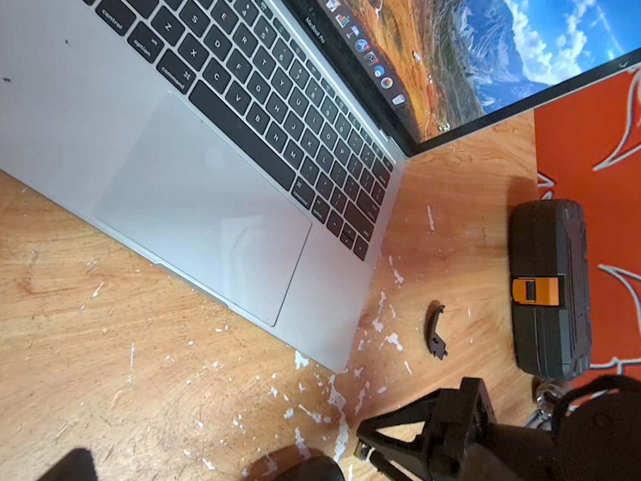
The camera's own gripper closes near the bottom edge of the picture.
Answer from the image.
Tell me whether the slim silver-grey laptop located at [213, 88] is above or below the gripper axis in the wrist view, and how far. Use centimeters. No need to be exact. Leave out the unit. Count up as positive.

7

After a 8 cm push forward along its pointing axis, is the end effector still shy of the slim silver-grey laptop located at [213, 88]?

Yep.

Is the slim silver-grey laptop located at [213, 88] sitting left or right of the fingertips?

left

